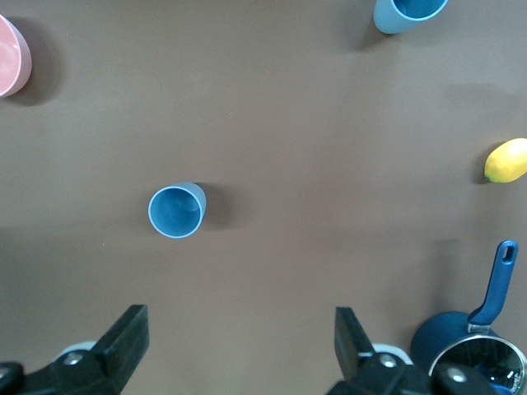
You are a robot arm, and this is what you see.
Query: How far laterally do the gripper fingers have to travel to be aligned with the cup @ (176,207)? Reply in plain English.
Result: The lateral move that lines the hand up with the cup @ (176,207) is 139mm to the left.
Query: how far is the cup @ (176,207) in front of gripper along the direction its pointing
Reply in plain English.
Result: The approach depth from the fingertips to the cup @ (176,207) is about 390mm.
